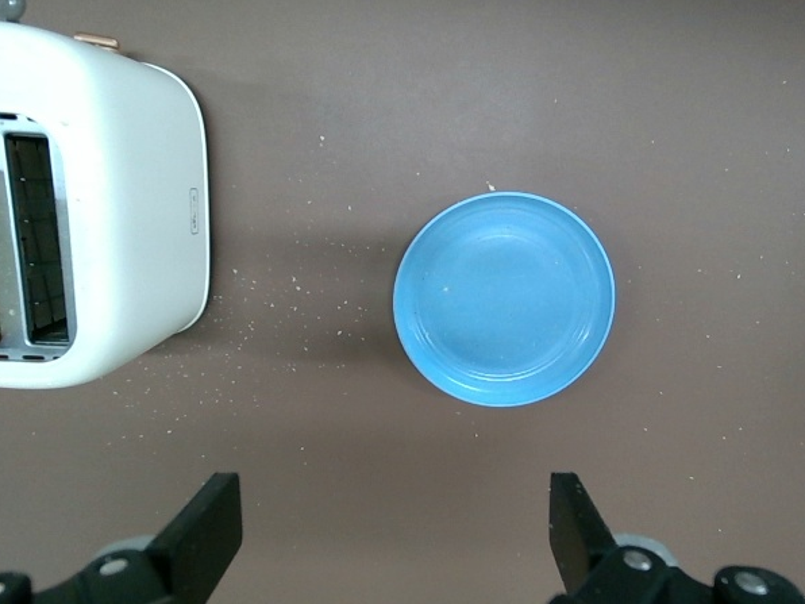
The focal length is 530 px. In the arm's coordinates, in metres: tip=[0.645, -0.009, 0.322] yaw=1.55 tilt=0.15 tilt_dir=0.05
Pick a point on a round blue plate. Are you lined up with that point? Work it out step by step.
Round blue plate: at (504, 297)
Going straight down, the gripper lands at: (414, 271)
Offset right in the picture ≈ 0.083 m
Offset up in the picture ≈ -0.028 m
Picture right, in the arm's axes = (cos(yaw), sin(yaw)) = (cos(1.55), sin(1.55)) = (0.021, 1.000)
Picture up, in the arm's axes = (-sin(yaw), cos(yaw)) = (-1.000, 0.021)
Move = offset right · picture right + offset up · picture up = 0.083 · (0.021, 1.000) + (-0.028) · (-1.000, 0.021) = (0.030, 0.082) m
Target = tip + move = (0.645, -0.009) + (0.030, 0.082) = (0.675, 0.073) m
Distance to move = √(0.030² + 0.082²) = 0.087 m
Lined up (within 0.02 m)? 0.087 ≥ 0.02, so no
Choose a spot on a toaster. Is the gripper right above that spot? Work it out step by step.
Toaster: at (95, 206)
Going straight down, the gripper lands at: (414, 271)
Offset right in the picture ≈ -0.185 m
Offset up in the picture ≈ 0.076 m
Picture right, in the arm's axes = (cos(yaw), sin(yaw)) = (cos(1.55), sin(1.55)) = (0.021, 1.000)
Picture up, in the arm's axes = (-sin(yaw), cos(yaw)) = (-1.000, 0.021)
Move = offset right · picture right + offset up · picture up = -0.185 · (0.021, 1.000) + 0.076 · (-1.000, 0.021) = (-0.080, -0.183) m
Target = tip + move = (0.645, -0.009) + (-0.080, -0.183) = (0.565, -0.192) m
Distance to move = √((-0.080)² + (-0.183)²) = 0.200 m
Lined up (within 0.02 m)? 0.200 ≥ 0.02, so no
